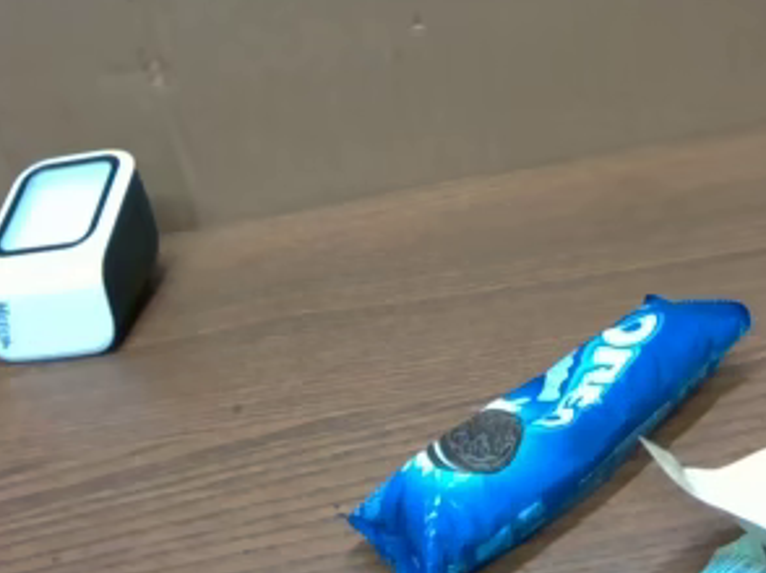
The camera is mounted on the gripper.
Q1. Edge to edge, how wide is the blue Oreo pack near column 538, row 446? In cm, please.
A1. 5.1 centimetres

Q2. I want to know how far the blue Oreo pack near column 538, row 446 is from the camera. In cm, please.
A2. 31.6 centimetres

